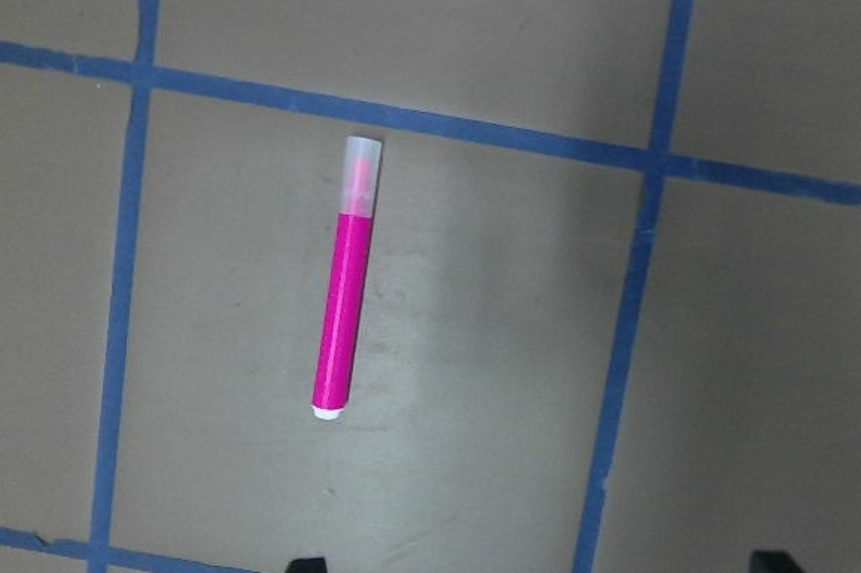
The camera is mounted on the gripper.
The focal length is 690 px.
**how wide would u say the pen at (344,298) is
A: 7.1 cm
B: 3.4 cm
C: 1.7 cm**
C

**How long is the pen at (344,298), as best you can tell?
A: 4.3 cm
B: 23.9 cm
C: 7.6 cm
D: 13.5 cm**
D

